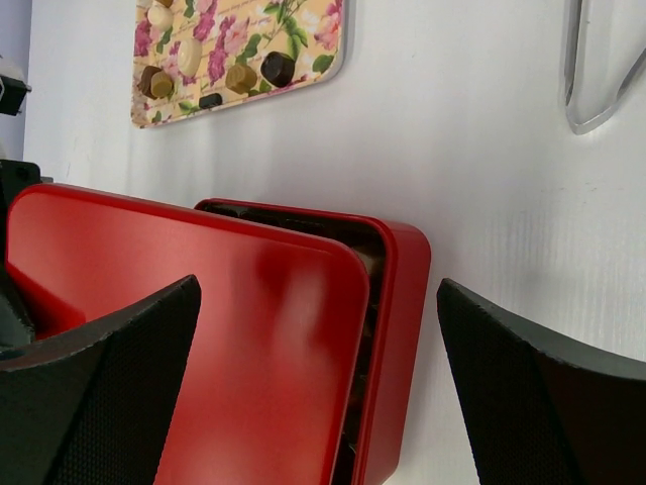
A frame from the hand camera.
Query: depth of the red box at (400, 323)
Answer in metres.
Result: 0.230
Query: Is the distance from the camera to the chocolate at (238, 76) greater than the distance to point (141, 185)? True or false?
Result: False.
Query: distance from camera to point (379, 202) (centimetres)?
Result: 28.5
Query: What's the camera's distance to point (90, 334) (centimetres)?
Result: 9.0
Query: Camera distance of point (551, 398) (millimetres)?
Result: 76
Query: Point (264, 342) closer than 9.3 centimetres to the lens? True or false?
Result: False.
